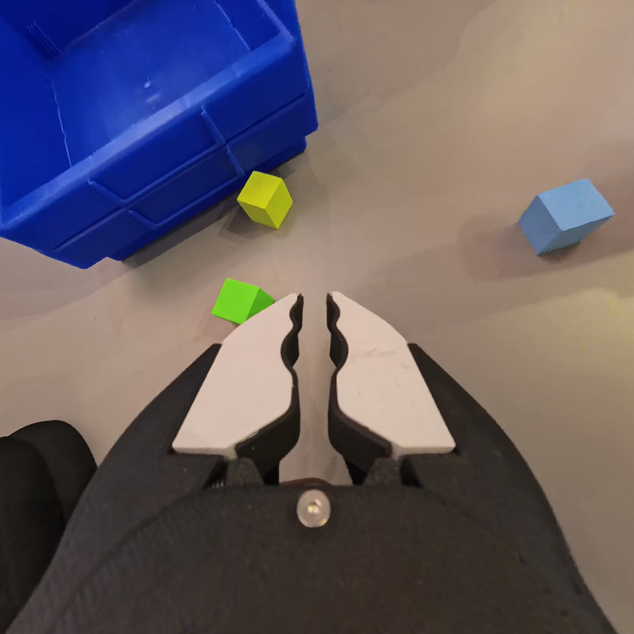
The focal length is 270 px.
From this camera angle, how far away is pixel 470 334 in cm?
15.9

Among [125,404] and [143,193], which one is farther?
[125,404]

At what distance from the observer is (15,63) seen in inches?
9.58

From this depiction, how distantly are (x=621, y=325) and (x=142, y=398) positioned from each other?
294 mm

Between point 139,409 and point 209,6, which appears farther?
point 209,6

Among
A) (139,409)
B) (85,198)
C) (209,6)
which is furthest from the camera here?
(209,6)

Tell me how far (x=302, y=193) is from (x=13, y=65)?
0.285 m

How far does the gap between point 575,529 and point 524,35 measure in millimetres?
323

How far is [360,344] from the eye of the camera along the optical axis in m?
0.093

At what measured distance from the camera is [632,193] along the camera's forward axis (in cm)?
16.1

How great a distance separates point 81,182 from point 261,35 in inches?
5.97

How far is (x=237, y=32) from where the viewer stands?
236 millimetres

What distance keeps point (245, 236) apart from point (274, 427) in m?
0.178

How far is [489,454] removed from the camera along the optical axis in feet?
0.202

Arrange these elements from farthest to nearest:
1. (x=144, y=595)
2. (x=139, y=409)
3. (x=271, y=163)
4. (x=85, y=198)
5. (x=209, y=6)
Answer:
(x=209, y=6) → (x=271, y=163) → (x=139, y=409) → (x=85, y=198) → (x=144, y=595)

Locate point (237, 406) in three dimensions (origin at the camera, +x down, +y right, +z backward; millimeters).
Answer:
(23, -21, -72)

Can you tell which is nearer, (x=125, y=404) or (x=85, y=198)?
(x=85, y=198)

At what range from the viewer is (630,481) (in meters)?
0.127

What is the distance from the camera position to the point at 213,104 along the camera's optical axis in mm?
151

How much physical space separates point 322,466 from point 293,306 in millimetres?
101

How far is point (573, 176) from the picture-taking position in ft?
0.560

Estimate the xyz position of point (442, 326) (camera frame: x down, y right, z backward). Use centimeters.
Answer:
(0.5, 7.5, -16.4)

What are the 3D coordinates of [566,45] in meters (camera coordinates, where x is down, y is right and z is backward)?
(-0.195, 0.179, -0.197)
